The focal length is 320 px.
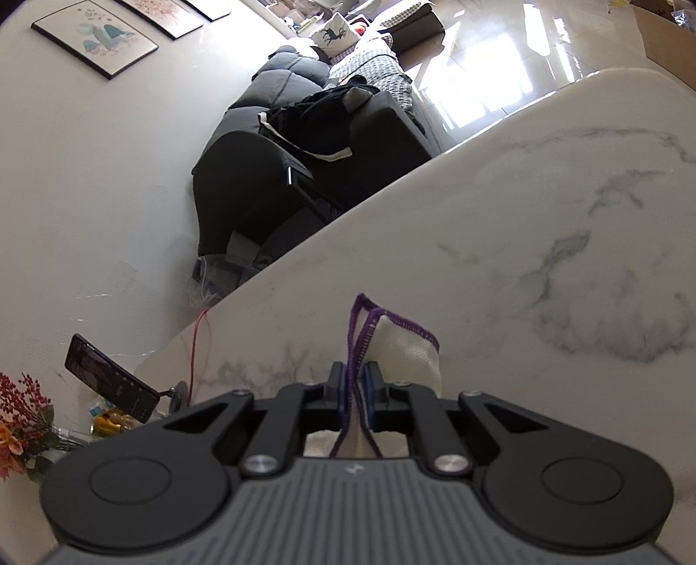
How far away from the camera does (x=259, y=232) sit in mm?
1082

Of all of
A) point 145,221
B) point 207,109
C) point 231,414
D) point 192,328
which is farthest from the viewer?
point 207,109

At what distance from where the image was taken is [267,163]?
2.880 ft

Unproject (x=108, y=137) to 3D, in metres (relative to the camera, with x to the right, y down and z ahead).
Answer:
(-0.958, -0.584, 0.856)

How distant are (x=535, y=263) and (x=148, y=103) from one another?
161.2cm

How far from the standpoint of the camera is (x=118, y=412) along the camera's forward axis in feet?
1.965

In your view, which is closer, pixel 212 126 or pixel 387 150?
pixel 387 150

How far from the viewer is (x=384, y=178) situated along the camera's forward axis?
1.003 meters

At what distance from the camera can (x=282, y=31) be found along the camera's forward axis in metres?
2.657

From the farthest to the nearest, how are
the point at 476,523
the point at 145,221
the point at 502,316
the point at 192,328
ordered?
1. the point at 145,221
2. the point at 192,328
3. the point at 502,316
4. the point at 476,523

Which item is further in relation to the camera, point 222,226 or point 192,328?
point 222,226

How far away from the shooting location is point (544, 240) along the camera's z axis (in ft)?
0.627

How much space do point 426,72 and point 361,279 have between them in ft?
7.633

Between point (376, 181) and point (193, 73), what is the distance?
1407 mm

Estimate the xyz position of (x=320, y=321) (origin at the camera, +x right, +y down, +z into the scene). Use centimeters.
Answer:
(-3.6, 2.9, 30.5)

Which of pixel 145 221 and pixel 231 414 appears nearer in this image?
pixel 231 414

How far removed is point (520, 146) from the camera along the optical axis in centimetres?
23.4

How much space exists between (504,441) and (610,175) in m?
0.216

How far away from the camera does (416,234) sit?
0.893 feet

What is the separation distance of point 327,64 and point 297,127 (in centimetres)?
193.7

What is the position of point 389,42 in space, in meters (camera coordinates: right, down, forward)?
(0.250, -2.019, 2.066)

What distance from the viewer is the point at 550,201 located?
7.80 inches

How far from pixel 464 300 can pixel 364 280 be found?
103mm
